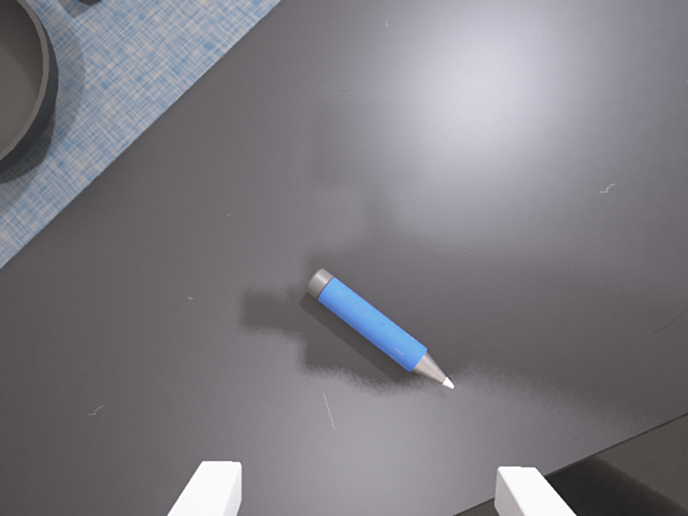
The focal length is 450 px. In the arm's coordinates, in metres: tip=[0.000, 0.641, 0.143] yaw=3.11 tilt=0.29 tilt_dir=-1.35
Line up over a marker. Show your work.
Marker: at (374, 326)
Spot straight below the gripper: (368, 402)
Gap right in the image ≈ 0.003 m
Gap up in the image ≈ 0.038 m
Image right, in the arm's axes = (cos(yaw), sin(yaw)) = (cos(3.11), sin(3.11)) = (-1.000, 0.032)
Image up, in the arm's axes = (-sin(yaw), cos(yaw)) = (-0.032, -1.000)
Move = gap right × image right + gap up × image up = 0.003 × (-1.000, 0.032) + 0.038 × (-0.032, -1.000) = (-0.004, -0.038) m
New position = tip + move = (0.000, 0.641) + (-0.004, -0.038) = (-0.004, 0.603) m
Length of the move = √((-0.004)² + (-0.038)²) = 0.038 m
Lined up already (within 0.02 m)? 0.038 ≥ 0.02, so no
